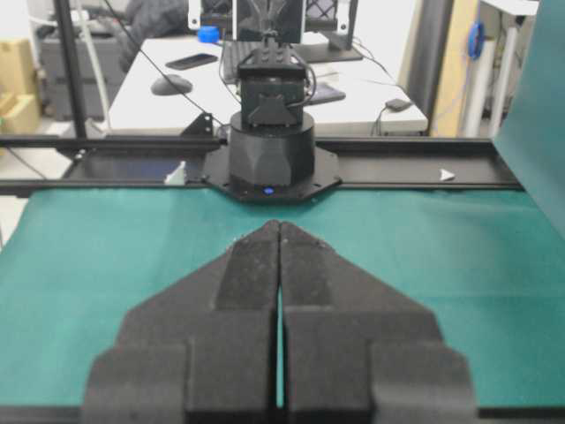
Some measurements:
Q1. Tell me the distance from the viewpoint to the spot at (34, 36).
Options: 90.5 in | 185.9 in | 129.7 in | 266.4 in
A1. 129.7 in

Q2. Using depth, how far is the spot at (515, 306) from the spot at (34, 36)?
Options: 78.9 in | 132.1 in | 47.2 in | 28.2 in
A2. 132.1 in

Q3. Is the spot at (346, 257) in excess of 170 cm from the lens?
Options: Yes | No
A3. No

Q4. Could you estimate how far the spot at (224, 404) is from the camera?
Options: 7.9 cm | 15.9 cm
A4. 7.9 cm

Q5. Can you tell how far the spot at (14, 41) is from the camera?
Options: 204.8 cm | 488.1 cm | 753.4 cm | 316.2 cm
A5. 316.2 cm

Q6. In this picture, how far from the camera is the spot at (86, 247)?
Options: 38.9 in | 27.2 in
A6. 27.2 in

